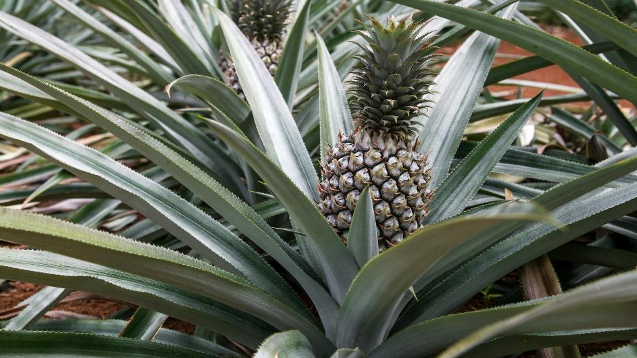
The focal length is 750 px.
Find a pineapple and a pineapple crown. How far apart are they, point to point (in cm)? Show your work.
Pineapple: pixel (384, 134), depth: about 85.1 cm
Pineapple crown: pixel (392, 76), depth: about 82.0 cm
Gap across the image: about 6.2 cm
Depth gap = 85.1 - 82.0 = 3.1 cm
Total distance = sqrt(gap across the image^2 + depth gap^2) = sqrt(6.2^2 + 3.1^2) = 6.9 cm
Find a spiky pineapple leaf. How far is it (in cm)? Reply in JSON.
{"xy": [201, 188], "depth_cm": 74.9}
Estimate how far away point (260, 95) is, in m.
0.93
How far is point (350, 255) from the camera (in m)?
0.77
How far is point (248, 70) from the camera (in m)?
0.96
